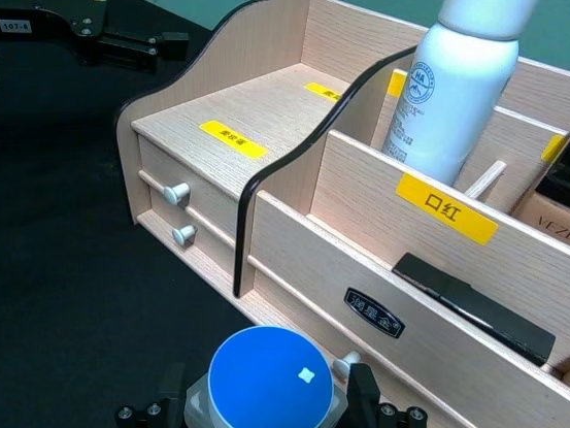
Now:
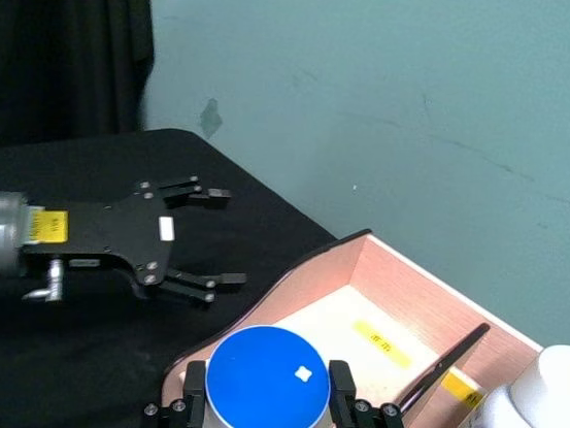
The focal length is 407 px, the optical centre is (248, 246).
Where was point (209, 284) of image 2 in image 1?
[151, 40]
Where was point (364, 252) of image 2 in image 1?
[310, 15]
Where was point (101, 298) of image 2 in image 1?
[57, 127]
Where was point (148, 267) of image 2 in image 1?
[84, 21]
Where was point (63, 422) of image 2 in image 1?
[32, 215]
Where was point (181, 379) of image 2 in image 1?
[134, 126]
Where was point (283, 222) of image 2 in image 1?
hidden
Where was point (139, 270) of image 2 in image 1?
[74, 24]
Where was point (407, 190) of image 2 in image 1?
out of view
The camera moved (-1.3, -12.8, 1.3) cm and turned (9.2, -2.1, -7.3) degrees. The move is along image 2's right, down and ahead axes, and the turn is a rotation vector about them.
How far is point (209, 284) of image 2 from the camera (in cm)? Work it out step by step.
In image 1: (151, 40)
Lens distortion: small
With the camera's turn undone = (151, 40) rotated by (-9.2, 2.1, 7.3) degrees = (193, 109)
Disparity in y = 109 - 284 = -175 px
Pixels from centre = 109 - 246 = -137 px
Depth = (focal length × move down - pixels from centre × move ahead) / disparity = (407 × (-12.8) - (-137) × 1.3) / (-175) = (-5209.6 - (-178.1)) / (-175) = -5031.5 / (-175) = 28.8 cm
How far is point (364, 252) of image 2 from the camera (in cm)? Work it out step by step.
In image 1: (310, 15)
Lens distortion: small
With the camera's turn undone = (310, 15) rotated by (-9.2, 2.1, 7.3) degrees = (343, 103)
Disparity in y = 103 - 252 = -149 px
Pixels from centre = 103 - 246 = -143 px
Depth = (focal length × move down - pixels from centre × move ahead) / disparity = (407 × (-12.8) - (-143) × 1.3) / (-149) = (-5209.6 - (-185.9)) / (-149) = -5023.7 / (-149) = 33.7 cm
